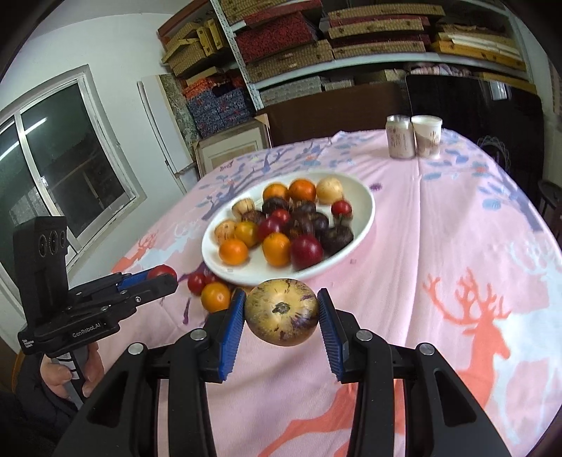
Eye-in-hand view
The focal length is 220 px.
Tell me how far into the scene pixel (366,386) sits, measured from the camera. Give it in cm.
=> Around 5.2 centimetres.
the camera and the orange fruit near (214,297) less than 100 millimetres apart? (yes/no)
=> No.
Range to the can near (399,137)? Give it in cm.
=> Around 37.3 centimetres.
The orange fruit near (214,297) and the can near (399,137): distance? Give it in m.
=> Around 0.453 metres.
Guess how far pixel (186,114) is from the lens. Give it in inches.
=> Around 55.8 inches.
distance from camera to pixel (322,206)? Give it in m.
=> Around 0.340 metres.
